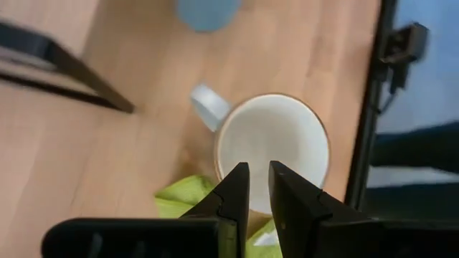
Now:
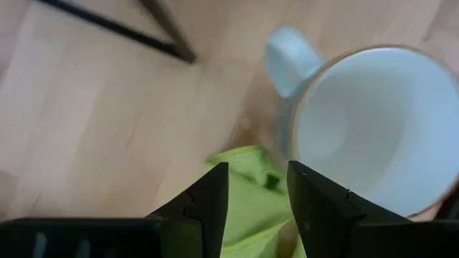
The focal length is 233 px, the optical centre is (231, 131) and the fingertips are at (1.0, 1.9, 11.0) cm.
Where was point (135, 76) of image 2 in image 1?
[77, 129]
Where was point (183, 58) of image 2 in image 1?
[122, 109]
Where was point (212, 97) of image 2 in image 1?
[153, 139]
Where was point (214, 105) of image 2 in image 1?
[156, 146]
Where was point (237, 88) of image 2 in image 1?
[174, 129]
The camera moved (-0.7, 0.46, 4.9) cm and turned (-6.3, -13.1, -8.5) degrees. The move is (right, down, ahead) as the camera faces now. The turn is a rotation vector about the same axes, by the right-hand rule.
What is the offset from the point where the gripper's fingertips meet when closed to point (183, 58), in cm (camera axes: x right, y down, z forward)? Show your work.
Same point in image 1: (122, 109)
Lens distortion: small
Corrected for the turn = (122, 109) rotated by (6.3, 13.1, 8.5) degrees = (186, 74)
Shift in y = 74 − 58 = 16 px
Pixels from centre = 74 − 131 = -57 px
Depth = (focal length × move down − pixels from centre × move ahead) ÷ shift = (233 × 0.46 − (-57) × 4.9) ÷ 16 = (107.18 − (-279.3)) ÷ 16 = 386.48 ÷ 16 = 24.2 cm
Right of the camera = (x − centre x) × depth ÷ focal length = (183 − 231) × 24.2 ÷ 233 = -5.0 cm
Down from the camera = (y − centre y) × depth ÷ focal length = (58 − 131) × 24.2 ÷ 233 = -7.6 cm
Offset = (right, down, depth) − fingertips = (-5.0, -7.6, 24.2) − (1.0, 1.9, 11.0) = (-6.0, -9.5, 13.2) cm
Between the fingers? no
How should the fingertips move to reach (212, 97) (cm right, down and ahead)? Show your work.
Same point in image 1: (153, 139)
Lens distortion: small
Corrected for the turn = (153, 139) rotated by (6.3, 13.1, 8.5) degrees = (210, 106)
Shift in y = 106 − 97 = 9 px, too small to triangulate
Depth ≈ 23.6 cm
Right of the camera = (x − centre x) × depth ÷ focal length = (212 − 231) × 23.6 ÷ 233 = -1.9 cm
Down from the camera = (y − centre y) × depth ÷ focal length = (97 − 131) × 23.6 ÷ 233 = -3.4 cm
Offset = (right, down, depth) − fingertips = (-1.9, -3.4, 23.6) − (1.0, 1.9, 11.0) = (-2.9, -5.3, 12.6) cm
Between the fingers? no
